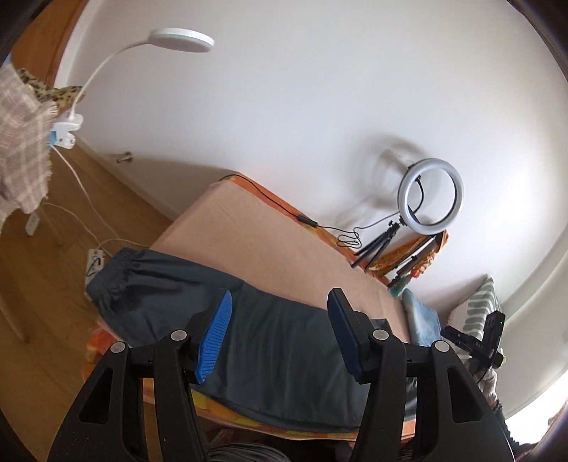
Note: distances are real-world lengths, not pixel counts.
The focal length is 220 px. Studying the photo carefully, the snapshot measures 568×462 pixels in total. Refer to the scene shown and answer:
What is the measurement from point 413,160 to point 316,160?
341mm

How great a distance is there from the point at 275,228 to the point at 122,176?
0.774m

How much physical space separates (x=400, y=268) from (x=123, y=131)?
1.298 m

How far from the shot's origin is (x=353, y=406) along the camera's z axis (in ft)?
1.006

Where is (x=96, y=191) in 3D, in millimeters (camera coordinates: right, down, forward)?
(-777, -192, 664)

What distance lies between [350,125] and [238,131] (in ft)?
1.183

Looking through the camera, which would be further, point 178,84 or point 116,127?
point 116,127

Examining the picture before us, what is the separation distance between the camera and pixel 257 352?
0.303 meters

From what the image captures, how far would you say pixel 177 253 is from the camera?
359 mm

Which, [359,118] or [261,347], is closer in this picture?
[261,347]

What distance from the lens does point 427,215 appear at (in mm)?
699

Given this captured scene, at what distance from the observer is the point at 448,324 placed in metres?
0.840

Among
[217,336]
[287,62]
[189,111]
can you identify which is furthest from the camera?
[189,111]

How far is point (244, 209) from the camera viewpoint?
1.876 ft

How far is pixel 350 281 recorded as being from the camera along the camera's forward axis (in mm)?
645

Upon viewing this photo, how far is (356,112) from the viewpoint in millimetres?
567

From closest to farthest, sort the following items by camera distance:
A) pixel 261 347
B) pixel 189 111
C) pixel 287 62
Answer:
pixel 261 347 < pixel 287 62 < pixel 189 111

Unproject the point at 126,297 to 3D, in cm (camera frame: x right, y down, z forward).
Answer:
(-20.3, 8.0, 22.9)

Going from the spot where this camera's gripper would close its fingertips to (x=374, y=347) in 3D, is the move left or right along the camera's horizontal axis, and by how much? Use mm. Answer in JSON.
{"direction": "right", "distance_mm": 36}

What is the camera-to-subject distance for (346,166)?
0.666m

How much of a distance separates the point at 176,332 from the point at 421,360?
0.097 metres

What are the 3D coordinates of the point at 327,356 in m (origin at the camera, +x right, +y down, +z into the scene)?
(0.091, 0.231, 0.373)

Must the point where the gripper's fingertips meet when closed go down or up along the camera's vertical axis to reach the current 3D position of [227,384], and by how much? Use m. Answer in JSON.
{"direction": "down", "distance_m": 0.164}

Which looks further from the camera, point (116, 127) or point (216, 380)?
point (116, 127)

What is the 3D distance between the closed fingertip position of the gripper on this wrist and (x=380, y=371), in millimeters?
82

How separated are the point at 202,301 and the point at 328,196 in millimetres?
559

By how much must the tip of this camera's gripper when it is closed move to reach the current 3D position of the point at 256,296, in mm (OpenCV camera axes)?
(-43, 72, 254)
